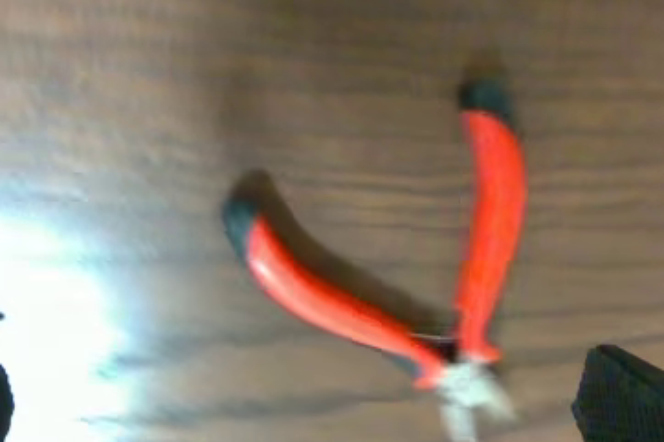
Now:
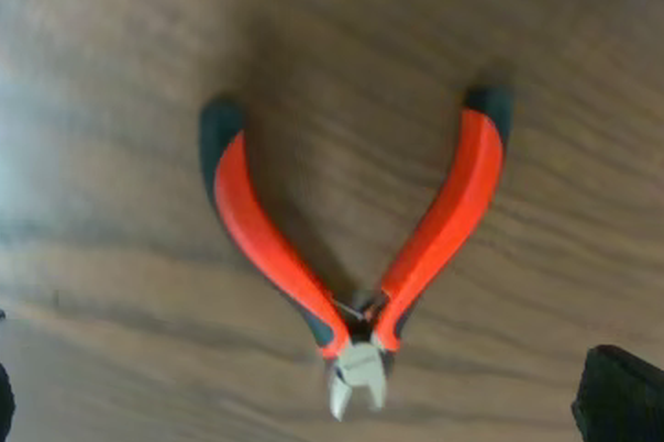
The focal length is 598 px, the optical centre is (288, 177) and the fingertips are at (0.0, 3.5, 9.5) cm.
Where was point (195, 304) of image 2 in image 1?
[289, 379]
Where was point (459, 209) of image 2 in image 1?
[495, 204]
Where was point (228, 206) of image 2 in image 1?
[269, 280]
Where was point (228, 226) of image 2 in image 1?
[275, 297]
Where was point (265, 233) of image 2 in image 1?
[313, 292]
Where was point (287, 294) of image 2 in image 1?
[362, 343]
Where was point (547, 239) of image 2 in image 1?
[612, 196]
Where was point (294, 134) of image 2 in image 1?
[312, 196]
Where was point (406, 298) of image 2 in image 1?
[485, 305]
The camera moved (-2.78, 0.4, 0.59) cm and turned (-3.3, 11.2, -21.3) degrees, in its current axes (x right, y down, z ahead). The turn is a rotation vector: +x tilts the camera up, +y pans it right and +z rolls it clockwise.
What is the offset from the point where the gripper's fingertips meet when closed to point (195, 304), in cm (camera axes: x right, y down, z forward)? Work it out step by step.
Same point in image 1: (289, 379)
Lens distortion: small
Corrected for the turn = (289, 379) rotated by (3.3, -11.2, 21.3) degrees = (105, 312)
Disparity in x = 105 - 195 = -90 px
Pixels from centre = 105 - 288 = -183 px
Depth = (focal length * move right - pixels from centre * move ahead) / disparity = (598 * (-2.78) - (-183) * 0.59) / (-90) = (-1662.44 - (-107.97)) / (-90) = -1554.47 / (-90) = 17.3 cm
Right of the camera = (x - centre x) * depth / focal length = (195 - 288) * 17.3 / 598 = -2.7 cm
Down from the camera = (y - centre y) * depth / focal length = (304 - 177) * 17.3 / 598 = 3.7 cm
Offset = (right, down, depth) - fingertips = (-2.7, 3.7, 17.3) - (0.0, 3.5, 9.5) = (-2.7, 0.2, 7.8) cm
Between the fingers? no
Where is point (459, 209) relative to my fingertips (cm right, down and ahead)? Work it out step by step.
Same point in image 1: (495, 204)
Lens distortion: small
Corrected for the turn = (495, 204) rotated by (3.3, -11.2, 21.3) degrees = (357, 219)
Disparity in x = 357 - 459 = -102 px
Pixels from centre = 357 - 288 = 69 px
Depth = (focal length * move right - pixels from centre * move ahead) / disparity = (598 * (-2.78) - 69 * 0.59) / (-102) = (-1662.44 - 40.71) / (-102) = -1703.15 / (-102) = 16.7 cm
Right of the camera = (x - centre x) * depth / focal length = (459 - 288) * 16.7 / 598 = 4.8 cm
Down from the camera = (y - centre y) * depth / focal length = (209 - 177) * 16.7 / 598 = 0.9 cm
Offset = (right, down, depth) - fingertips = (4.8, 0.9, 16.7) - (0.0, 3.5, 9.5) = (4.8, -2.6, 7.2) cm
Between the fingers? no
